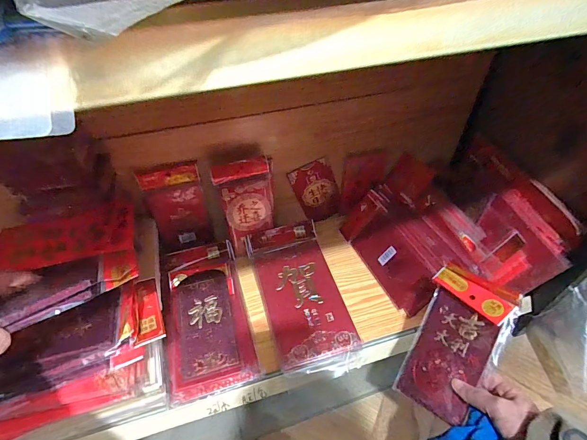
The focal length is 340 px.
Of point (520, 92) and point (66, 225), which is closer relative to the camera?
point (66, 225)

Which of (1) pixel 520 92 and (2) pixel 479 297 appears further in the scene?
(1) pixel 520 92

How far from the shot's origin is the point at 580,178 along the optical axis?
1.734ft

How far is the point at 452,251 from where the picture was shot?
0.591 metres

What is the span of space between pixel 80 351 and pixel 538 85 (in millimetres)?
769

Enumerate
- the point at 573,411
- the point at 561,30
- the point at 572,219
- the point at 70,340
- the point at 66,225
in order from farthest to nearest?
the point at 573,411 > the point at 572,219 > the point at 66,225 > the point at 70,340 > the point at 561,30

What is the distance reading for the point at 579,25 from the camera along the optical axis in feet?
0.690

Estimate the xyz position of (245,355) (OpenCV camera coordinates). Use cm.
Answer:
(-7.3, 20.4, 52.1)

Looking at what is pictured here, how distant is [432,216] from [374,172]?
0.491ft

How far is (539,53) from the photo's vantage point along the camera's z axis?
0.553 m

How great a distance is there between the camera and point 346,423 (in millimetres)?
595

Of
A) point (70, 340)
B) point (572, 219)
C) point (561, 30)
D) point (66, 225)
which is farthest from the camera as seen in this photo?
point (572, 219)

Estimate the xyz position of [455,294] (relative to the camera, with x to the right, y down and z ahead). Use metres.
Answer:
(0.224, 0.104, 0.477)

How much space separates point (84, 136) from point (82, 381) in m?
0.318

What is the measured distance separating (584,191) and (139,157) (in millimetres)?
688

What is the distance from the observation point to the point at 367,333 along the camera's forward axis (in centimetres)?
58.8

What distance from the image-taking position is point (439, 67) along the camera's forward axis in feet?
2.006

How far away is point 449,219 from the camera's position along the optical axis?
2.082 ft

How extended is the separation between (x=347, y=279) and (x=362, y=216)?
0.134 meters

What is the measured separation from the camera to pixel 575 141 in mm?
524

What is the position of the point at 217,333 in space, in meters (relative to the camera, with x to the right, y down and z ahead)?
(-0.117, 0.177, 0.535)

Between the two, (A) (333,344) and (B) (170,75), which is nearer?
(B) (170,75)

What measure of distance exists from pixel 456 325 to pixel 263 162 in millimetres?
386
